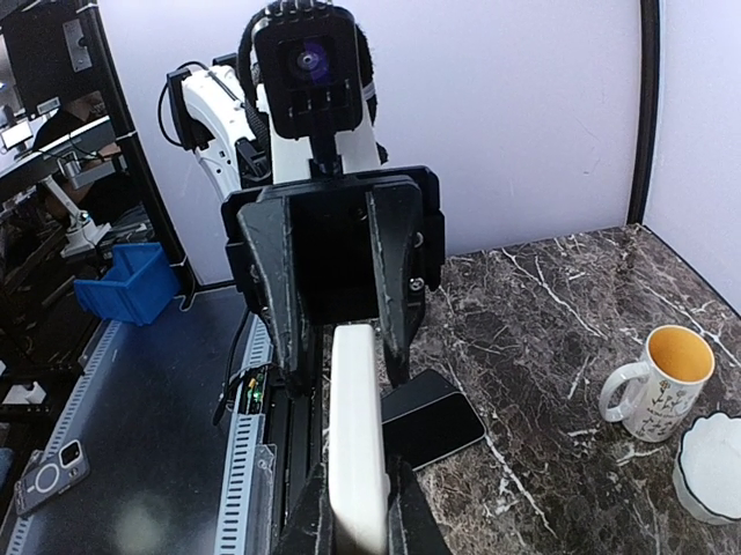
how far ahead along the gripper direction is the flowered mug at pixel <669, 347>
I need it in cm.
Answer: 23.0
